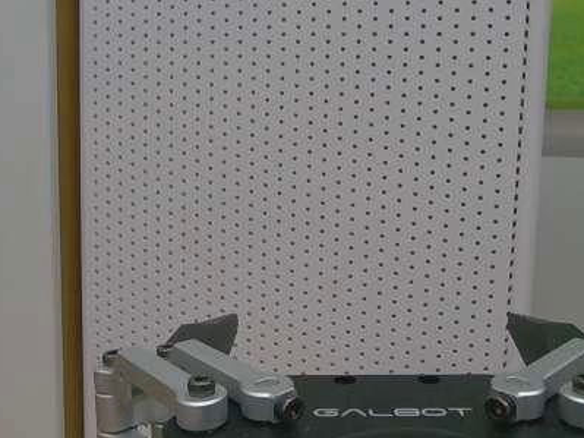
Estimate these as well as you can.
(1) Tell me how far into the scene the spot at pixel [123, 317] sits, measured from the camera. Answer in a sentence.
Solution: That's 73.5 cm.
(2) In this picture, how far from the camera is the spot at pixel [401, 238]? Tell me briefly.
Solution: Somewhere near 61.3 cm.
(3) Give me the range from the camera to the spot at pixel [513, 264]. Answer in a sentence.
Solution: I'd estimate 58.8 cm.
(4) What's the camera's distance to the spot at pixel [72, 201]? Tell me briefly.
Solution: Somewhere near 74.5 cm.
(5) i need the depth for the spot at pixel [271, 214]
Tell me briefly.
Solution: Maybe 65.4 cm.
(6) What's the z-distance of the spot at pixel [163, 106] from the camera? Answer in a sentence.
Solution: The depth is 67.7 cm.
(7) i need the depth for the spot at pixel [129, 296]
Tell me briefly.
Solution: About 72.8 cm from the camera.
(8) How far apart are the spot at pixel [401, 238] and the spot at pixel [72, 201] in real space, point to point? Tell me briefly.
Solution: About 41.4 cm, straight-line.
